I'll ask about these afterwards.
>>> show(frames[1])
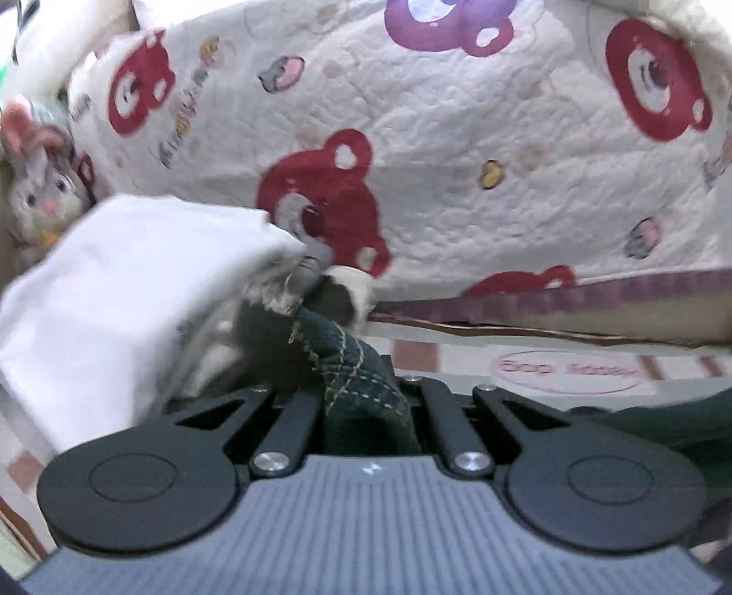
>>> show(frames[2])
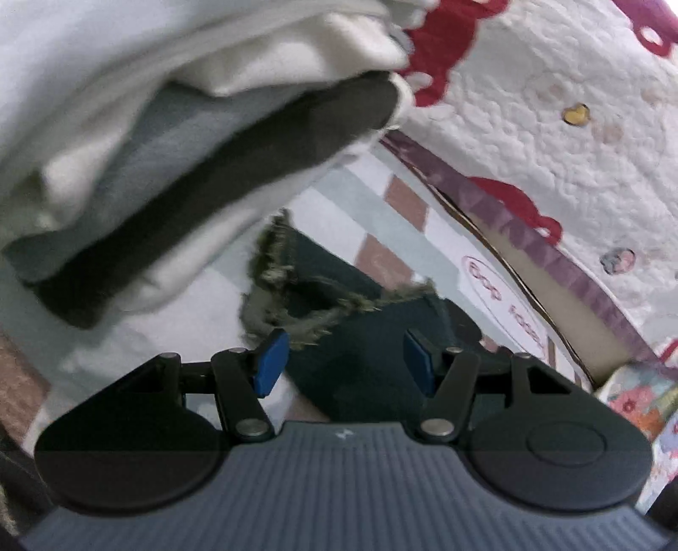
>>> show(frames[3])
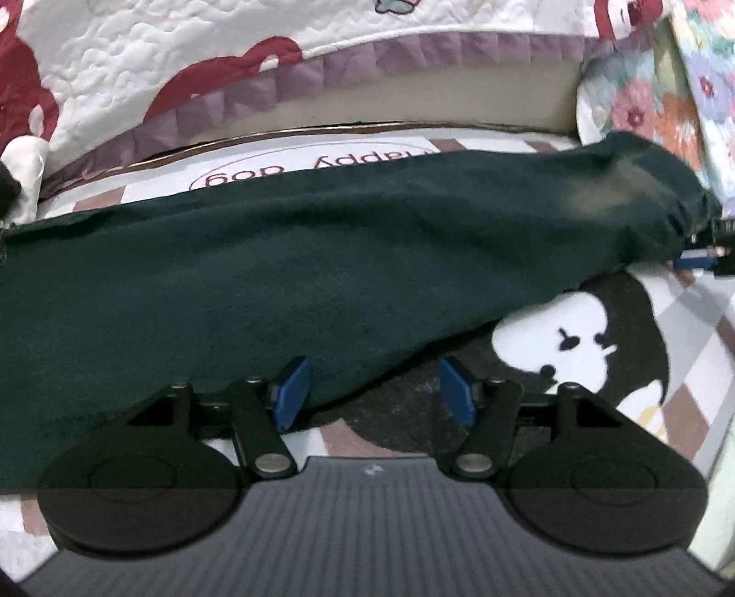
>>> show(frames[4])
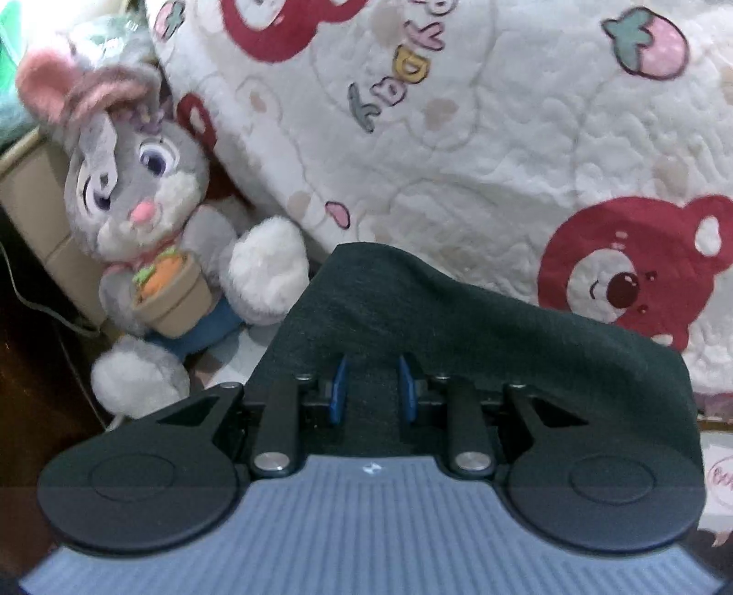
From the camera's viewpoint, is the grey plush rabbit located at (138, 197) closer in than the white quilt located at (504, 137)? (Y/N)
N

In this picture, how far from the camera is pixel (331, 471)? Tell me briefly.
61 mm.

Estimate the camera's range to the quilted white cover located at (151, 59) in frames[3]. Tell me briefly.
Approximately 241 mm.

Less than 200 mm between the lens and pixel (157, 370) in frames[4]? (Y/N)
N

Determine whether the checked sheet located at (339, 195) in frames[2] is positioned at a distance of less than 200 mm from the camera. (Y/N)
N

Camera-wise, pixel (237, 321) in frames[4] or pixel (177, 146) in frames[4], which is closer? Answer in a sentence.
It looks like pixel (177, 146) in frames[4] is nearer.

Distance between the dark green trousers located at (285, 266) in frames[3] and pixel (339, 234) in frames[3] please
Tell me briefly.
Looks like 40 mm.

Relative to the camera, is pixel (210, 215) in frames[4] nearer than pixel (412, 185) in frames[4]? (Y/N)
N

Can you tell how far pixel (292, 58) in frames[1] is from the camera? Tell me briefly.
430 mm or so.

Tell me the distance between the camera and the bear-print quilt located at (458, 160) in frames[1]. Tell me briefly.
Depth: 435 mm.

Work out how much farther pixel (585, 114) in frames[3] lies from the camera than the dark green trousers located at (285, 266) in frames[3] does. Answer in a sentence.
That's about 263 mm.

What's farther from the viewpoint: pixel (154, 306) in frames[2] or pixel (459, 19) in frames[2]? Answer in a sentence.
Pixel (459, 19) in frames[2] is the more distant one.

